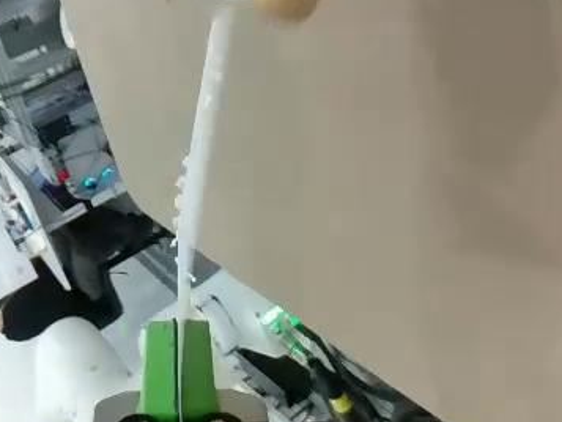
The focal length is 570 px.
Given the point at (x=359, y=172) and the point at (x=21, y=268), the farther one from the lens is the point at (x=21, y=268).
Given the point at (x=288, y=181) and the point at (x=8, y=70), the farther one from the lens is the point at (x=8, y=70).
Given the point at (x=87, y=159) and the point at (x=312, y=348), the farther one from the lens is the point at (x=87, y=159).
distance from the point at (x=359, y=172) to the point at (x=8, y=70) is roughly one hundred five inches
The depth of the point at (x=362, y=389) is thirty-four inches.
